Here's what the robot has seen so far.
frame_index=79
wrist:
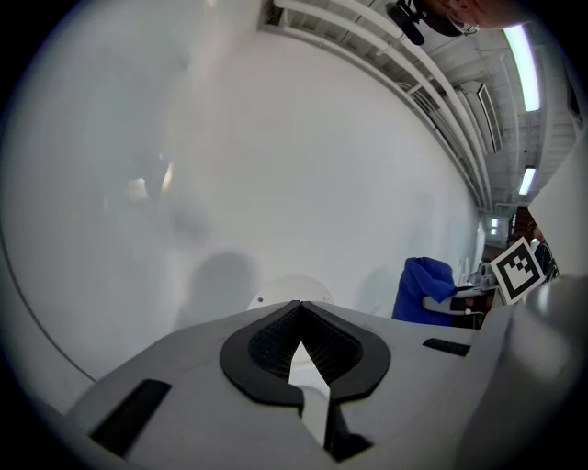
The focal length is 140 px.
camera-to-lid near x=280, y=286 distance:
0.47m
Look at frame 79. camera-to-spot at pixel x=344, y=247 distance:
0.89m
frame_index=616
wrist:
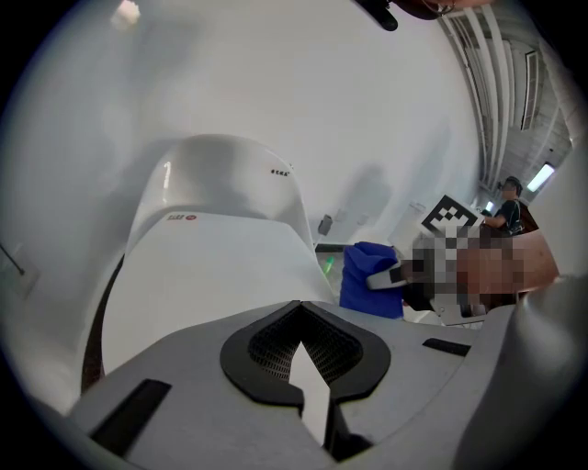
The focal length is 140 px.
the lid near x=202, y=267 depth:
0.20m
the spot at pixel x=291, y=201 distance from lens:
0.39m
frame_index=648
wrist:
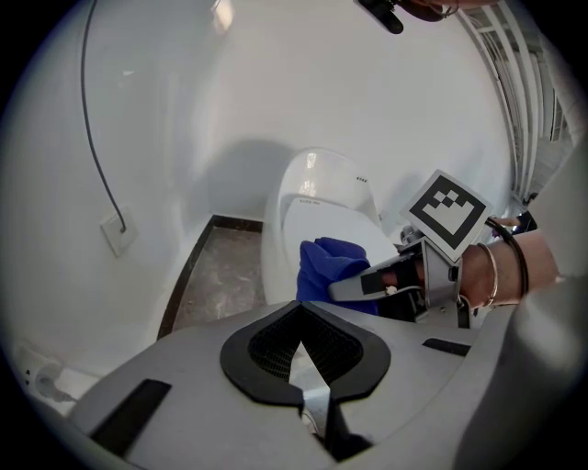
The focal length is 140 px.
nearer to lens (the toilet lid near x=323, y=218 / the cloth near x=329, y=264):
the cloth
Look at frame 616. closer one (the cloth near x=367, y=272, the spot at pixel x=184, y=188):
the cloth near x=367, y=272
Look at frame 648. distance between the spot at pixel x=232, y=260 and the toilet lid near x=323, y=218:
0.57m
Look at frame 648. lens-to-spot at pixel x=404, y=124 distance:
0.60m
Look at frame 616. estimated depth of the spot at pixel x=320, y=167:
0.70m
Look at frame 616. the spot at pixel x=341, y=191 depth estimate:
0.84m
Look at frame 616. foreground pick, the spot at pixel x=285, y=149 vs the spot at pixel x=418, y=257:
the spot at pixel x=418, y=257
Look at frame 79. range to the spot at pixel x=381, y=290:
1.10m
